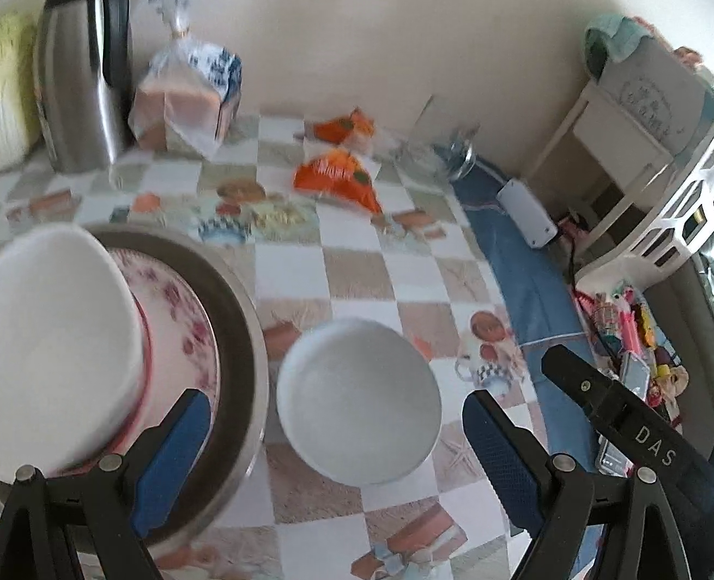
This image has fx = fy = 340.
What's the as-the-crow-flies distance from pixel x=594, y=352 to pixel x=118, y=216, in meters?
~0.648 m
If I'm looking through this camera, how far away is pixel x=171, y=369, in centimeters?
~19.1 cm
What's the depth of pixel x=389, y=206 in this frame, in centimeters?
~40.8 cm
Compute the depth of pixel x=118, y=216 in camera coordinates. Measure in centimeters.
~26.9 cm
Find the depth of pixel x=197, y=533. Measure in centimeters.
~12.0 cm
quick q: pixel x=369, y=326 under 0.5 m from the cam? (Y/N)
Y
